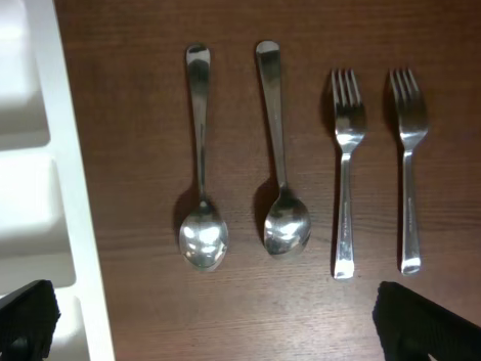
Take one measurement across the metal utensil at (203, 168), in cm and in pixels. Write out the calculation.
Physical size ≈ 19.0 cm
Edges: (203, 45), (203, 270)
Size in the image = 270 - 45 = 225 px
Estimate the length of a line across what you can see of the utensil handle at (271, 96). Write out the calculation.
Physical size ≈ 12.3 cm
Edges: (266, 41), (281, 188)
Size in the image = √((281 - 266)² + (188 - 41)²) = 148 px
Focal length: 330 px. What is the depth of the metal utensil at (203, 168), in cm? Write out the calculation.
Distance from the camera = focal length × physical size / size in the image = 330 × 19.0 / 225 = 27.9 cm
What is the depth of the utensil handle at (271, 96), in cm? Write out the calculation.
Distance from the camera = focal length × physical size / size in the image = 330 × 12.3 / 148 = 27.4 cm
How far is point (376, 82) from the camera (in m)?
0.285
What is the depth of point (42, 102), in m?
0.260
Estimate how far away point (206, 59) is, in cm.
26.9
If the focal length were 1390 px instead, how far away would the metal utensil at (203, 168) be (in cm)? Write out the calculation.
Distance from the camera = focal length × physical size / size in the image = 1390 × 19.0 / 225 = 117.4 cm
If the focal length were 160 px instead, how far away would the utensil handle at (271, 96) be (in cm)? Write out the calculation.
Distance from the camera = focal length × physical size / size in the image = 160 × 12.3 / 148 = 13.3 cm
